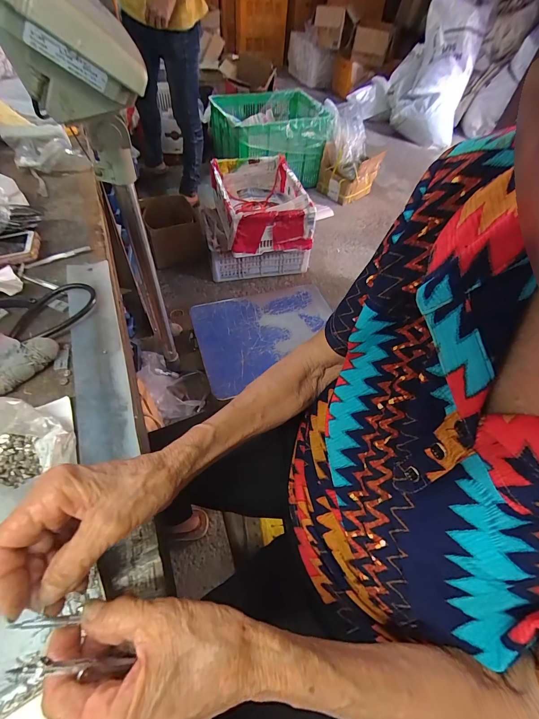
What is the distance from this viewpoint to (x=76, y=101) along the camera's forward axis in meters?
0.424

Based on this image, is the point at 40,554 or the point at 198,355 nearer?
the point at 40,554

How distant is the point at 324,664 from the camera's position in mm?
181

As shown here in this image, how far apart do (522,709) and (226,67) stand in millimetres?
2566

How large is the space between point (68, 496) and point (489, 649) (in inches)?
11.30

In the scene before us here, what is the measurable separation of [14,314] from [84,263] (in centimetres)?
11.6

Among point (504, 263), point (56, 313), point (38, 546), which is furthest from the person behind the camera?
point (56, 313)

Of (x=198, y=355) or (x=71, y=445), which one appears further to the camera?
(x=198, y=355)

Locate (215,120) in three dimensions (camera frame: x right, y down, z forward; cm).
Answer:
(-28.1, -124.9, 166.4)

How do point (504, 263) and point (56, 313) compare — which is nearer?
point (504, 263)

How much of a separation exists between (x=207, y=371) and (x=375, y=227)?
137.1 cm

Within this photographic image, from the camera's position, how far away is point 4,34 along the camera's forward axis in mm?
368

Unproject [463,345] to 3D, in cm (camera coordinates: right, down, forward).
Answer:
(11.1, -0.8, 18.2)

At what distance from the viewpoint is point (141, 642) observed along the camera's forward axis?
16.5cm

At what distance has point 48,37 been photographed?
36.2cm

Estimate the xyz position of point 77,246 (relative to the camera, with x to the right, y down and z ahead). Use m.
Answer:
(-0.295, -0.174, 0.489)

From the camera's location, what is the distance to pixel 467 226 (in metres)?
0.195

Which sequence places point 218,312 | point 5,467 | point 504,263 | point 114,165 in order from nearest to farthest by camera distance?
point 504,263
point 5,467
point 114,165
point 218,312

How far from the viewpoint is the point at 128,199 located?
628mm

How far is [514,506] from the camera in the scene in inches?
6.99

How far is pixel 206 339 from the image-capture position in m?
1.089

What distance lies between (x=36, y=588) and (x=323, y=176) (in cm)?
208.5

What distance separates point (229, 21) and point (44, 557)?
2.322 meters
